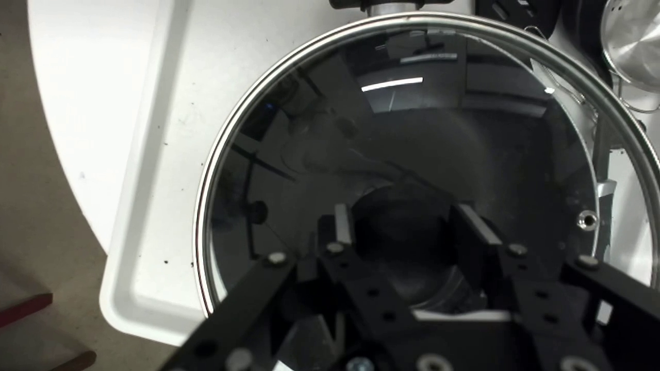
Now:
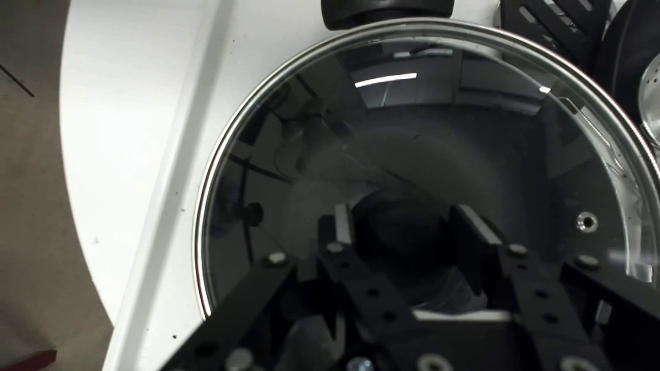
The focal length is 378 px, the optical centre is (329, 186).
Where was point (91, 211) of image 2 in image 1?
[75, 148]
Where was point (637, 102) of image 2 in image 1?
[600, 34]
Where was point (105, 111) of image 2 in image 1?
[80, 47]
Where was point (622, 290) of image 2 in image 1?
on the gripper
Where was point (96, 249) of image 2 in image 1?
[84, 185]
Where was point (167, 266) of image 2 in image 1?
[154, 200]
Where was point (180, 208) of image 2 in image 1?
[163, 144]
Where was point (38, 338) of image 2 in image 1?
[32, 282]
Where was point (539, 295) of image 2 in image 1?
on the gripper
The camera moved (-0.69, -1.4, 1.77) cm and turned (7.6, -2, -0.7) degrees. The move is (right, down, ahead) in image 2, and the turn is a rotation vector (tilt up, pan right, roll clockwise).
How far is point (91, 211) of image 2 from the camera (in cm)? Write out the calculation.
Match in image 1: (75, 148)
Lens distortion: small
Without the rotation = (75, 148) rotated by (-7.6, 2, 0.7) degrees = (95, 196)
Parallax in y = 196 - 211 = -15 px
Pixels from centre = 196 - 186 = 10 px
Depth = (focal length * move down - pixels from centre * move ahead) / parallax = (378 * (-1.4) - 10 * 1.77) / (-15) = (-529.2 - 17.7) / (-15) = -546.9 / (-15) = 36.5 cm
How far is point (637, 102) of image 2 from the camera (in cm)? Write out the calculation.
Match in image 1: (600, 34)
Lens distortion: small
Without the rotation = (600, 34) rotated by (-7.6, 2, 0.7) degrees = (610, 90)
Parallax in x = 610 - 637 = -27 px
Pixels from centre = 610 - 329 = 281 px
Depth = (focal length * move right - pixels from centre * move ahead) / parallax = (378 * (-0.69) - 281 * 1.77) / (-27) = (-260.82 - 497.37) / (-27) = -758.19 / (-27) = 28.1 cm
